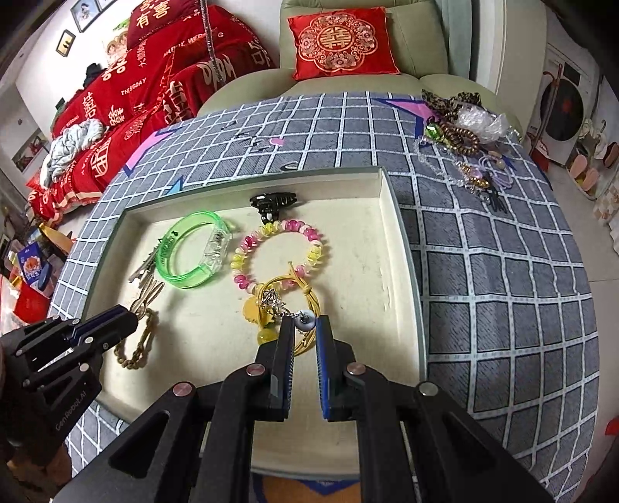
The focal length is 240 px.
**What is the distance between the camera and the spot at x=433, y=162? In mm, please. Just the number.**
217

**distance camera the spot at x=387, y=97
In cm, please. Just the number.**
31

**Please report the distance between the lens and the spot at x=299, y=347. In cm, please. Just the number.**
15

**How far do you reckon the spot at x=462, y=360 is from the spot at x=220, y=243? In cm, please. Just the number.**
21

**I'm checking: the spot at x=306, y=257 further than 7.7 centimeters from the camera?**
yes

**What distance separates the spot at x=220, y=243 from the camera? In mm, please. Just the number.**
192

